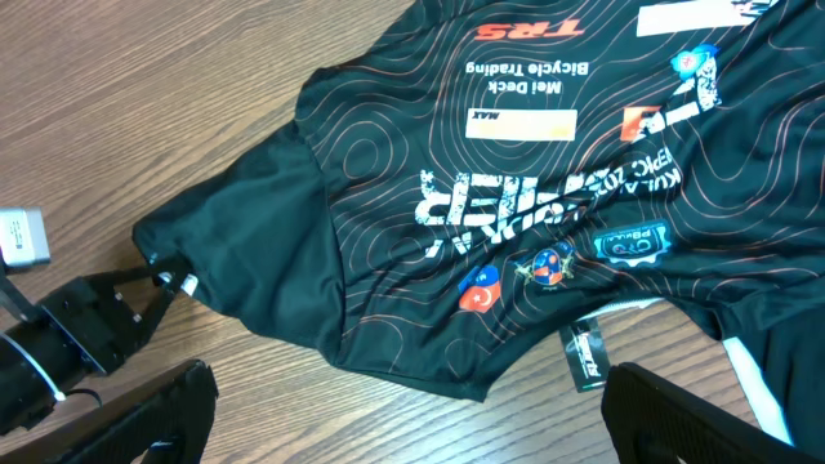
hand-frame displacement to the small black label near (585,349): right 14 cm, then down 15 cm, then forward 18 cm
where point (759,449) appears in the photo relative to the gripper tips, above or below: below
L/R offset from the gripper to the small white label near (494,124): right 7 cm
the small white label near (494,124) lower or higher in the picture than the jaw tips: higher
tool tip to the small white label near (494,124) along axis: 28 cm
